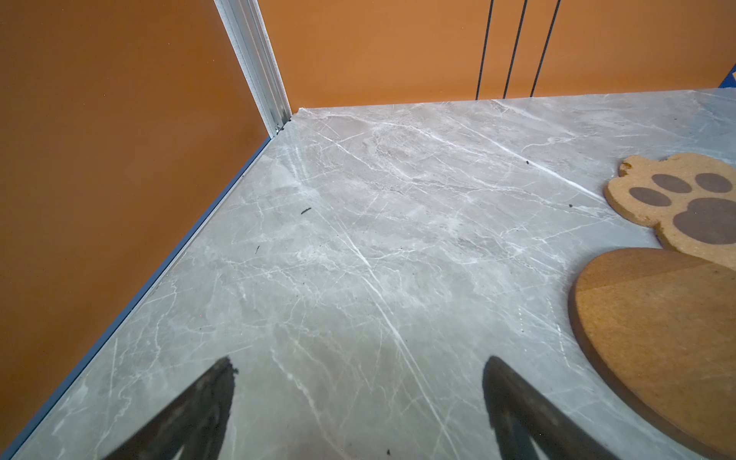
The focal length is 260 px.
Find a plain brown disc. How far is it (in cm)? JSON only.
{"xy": [653, 301], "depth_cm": 15.3}
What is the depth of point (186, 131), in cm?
31.8
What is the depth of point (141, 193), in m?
0.27
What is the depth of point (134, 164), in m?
0.26
